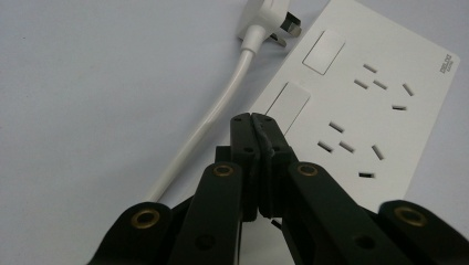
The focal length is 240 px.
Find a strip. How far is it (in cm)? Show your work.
Position in the image: (354, 104)
Opposite edges: (295, 48), (425, 142)
Span in the image = sqrt((425 - 295)**2 + (142 - 48)**2) = 160 px
True span ~ 8.5 cm
Depth = focal length * true span / span in the image = 240 * 8.5 / 160 = 12.8 cm
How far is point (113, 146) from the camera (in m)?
0.138
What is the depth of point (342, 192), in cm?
6.4
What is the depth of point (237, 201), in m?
0.061
